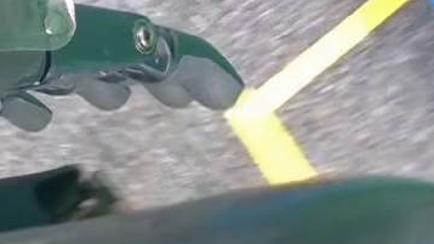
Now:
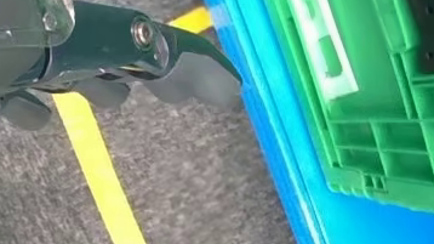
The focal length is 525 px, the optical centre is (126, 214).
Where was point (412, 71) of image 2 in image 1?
out of view
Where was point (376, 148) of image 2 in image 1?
out of view
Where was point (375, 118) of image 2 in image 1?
out of view
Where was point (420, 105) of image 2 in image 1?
out of view
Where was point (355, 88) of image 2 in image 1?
out of view
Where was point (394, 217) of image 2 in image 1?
out of view
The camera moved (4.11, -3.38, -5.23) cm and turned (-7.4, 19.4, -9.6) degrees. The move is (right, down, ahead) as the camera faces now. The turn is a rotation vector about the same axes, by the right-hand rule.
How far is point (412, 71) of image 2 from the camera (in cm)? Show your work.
Match in image 1: out of view, so can't triangulate
Depth ~ 36.1 cm
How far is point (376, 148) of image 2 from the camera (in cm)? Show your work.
Match in image 1: out of view, so can't triangulate
Depth ~ 44.1 cm
